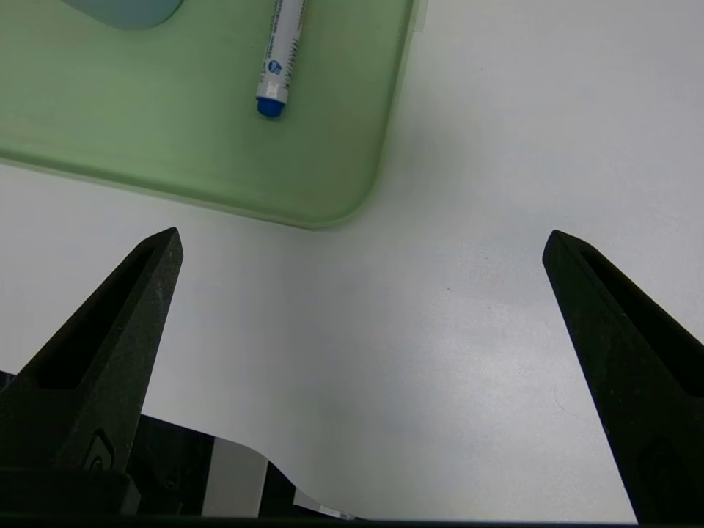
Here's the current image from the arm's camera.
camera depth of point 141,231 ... 11.1 in.
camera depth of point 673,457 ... 3.0 in.
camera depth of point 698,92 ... 9.4 in.
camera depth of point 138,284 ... 3.7 in.
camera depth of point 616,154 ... 9.7 in.
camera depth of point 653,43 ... 9.3 in.
